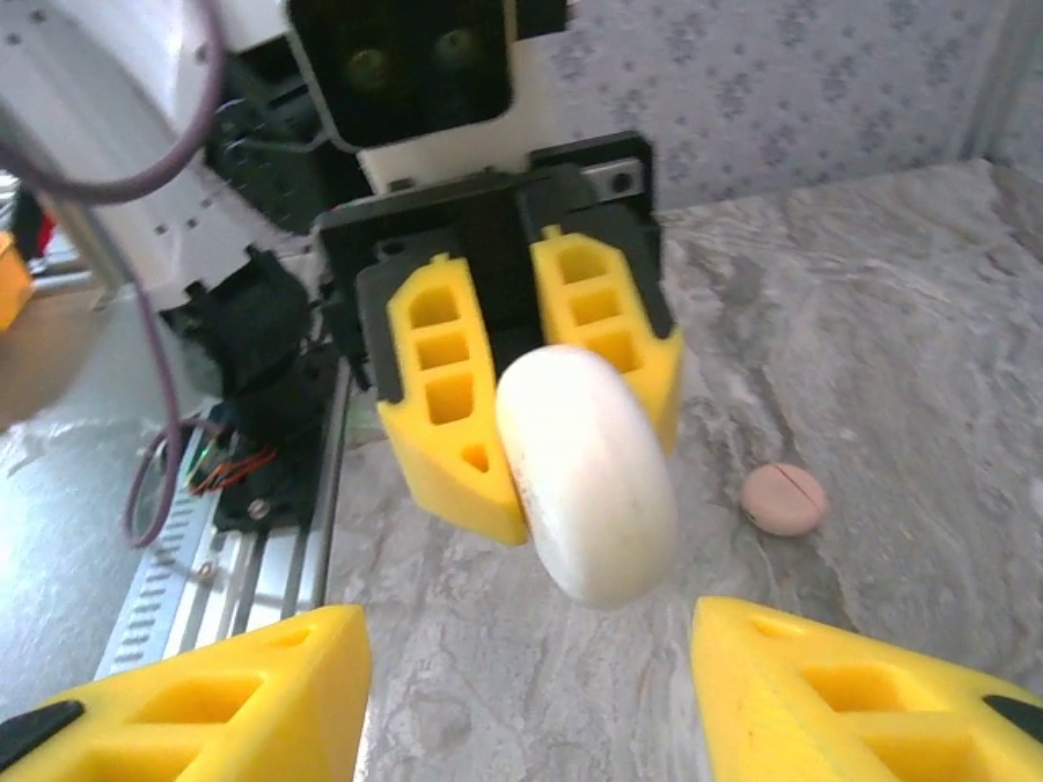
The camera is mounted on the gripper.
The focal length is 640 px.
Quick one: is the pink round disc near <784, 500> under 20 mm wide? Yes or no? -> No
Estimate how far from the lens the pink round disc near <784, 500> is. In millimeters, please. Just the number. -> 386
